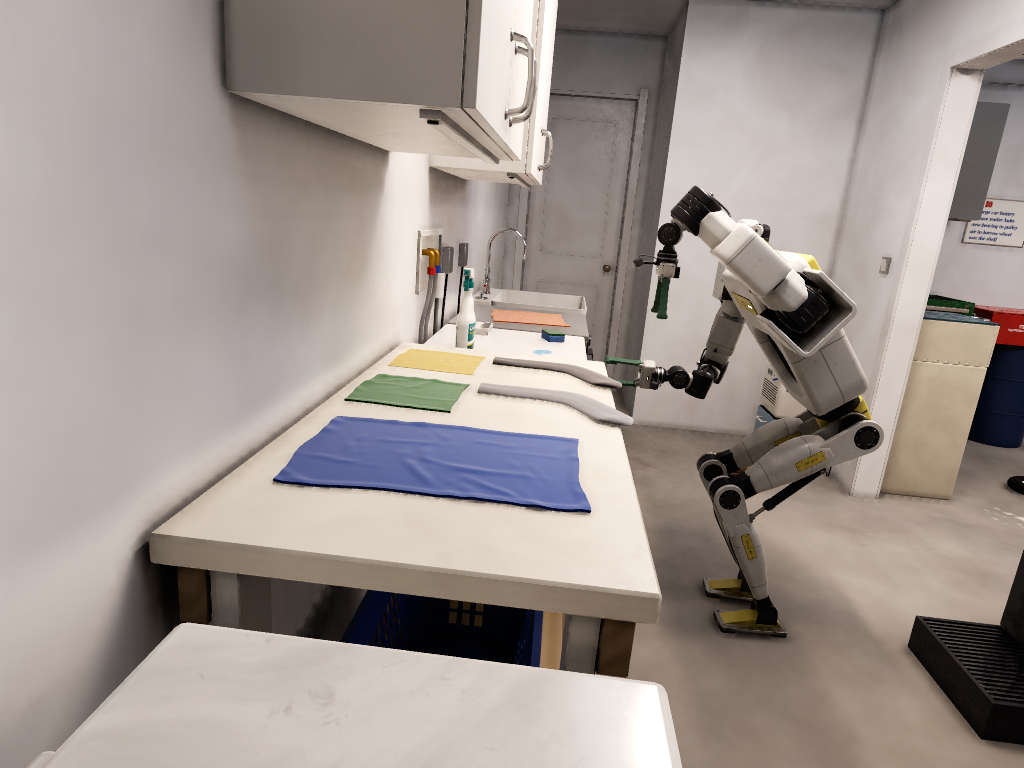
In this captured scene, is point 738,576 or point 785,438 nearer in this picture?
point 785,438

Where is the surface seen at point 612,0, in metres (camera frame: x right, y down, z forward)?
(0.597, -2.278, 3.805)

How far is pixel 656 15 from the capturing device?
13.154 feet

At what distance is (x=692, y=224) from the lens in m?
1.700

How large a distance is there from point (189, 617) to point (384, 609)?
717 millimetres

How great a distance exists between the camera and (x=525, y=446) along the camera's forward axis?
1.123 meters

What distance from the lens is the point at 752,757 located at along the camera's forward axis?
5.396ft

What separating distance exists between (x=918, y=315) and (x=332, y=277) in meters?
2.982

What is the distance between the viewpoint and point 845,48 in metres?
3.633

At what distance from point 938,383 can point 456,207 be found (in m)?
2.601

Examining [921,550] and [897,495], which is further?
[897,495]

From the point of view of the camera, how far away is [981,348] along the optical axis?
10.566ft

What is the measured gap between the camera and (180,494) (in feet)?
2.723

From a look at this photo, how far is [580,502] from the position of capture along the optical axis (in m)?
0.917

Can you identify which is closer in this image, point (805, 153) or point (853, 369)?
point (853, 369)

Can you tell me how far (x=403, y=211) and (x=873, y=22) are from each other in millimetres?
3316

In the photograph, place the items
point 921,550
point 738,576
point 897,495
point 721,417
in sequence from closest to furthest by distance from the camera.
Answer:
point 738,576
point 921,550
point 897,495
point 721,417

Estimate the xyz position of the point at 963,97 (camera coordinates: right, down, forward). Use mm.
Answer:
(2029, -1288, 2879)

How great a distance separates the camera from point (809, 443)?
6.498 feet

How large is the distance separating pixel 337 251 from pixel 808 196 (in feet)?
11.228

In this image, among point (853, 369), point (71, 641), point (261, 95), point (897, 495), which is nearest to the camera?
point (71, 641)

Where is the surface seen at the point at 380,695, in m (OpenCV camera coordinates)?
(-0.123, 0.293, 0.601)

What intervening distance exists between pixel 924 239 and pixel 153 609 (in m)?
3.429
